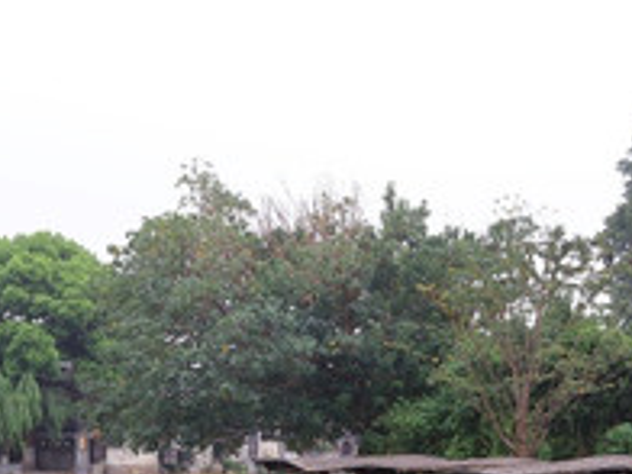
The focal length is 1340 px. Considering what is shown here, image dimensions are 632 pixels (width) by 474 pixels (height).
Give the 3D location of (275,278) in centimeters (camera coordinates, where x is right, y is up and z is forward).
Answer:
(-91, -94, 2993)

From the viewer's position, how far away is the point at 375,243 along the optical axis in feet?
99.0

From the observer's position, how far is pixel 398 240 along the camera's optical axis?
30477 mm

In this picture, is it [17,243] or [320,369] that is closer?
[320,369]

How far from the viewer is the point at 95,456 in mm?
56001

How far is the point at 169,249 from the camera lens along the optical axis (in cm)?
3577

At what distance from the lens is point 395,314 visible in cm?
3005

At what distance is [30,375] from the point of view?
49.5 metres

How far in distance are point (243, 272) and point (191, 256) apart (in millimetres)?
2529

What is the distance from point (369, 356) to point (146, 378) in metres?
5.49

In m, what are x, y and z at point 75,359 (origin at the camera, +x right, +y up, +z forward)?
(-9.57, -4.86, 52.87)

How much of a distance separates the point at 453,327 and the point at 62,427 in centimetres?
2924

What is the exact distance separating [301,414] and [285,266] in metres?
3.33

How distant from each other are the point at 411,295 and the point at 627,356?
5036 mm

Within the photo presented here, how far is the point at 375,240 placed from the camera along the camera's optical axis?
30274 mm

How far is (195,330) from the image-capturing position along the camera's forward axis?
1266 inches

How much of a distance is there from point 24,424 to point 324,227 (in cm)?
1827

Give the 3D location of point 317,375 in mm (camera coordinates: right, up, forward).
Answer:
(24, -3098, 29931)

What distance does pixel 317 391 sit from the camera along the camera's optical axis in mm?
30291
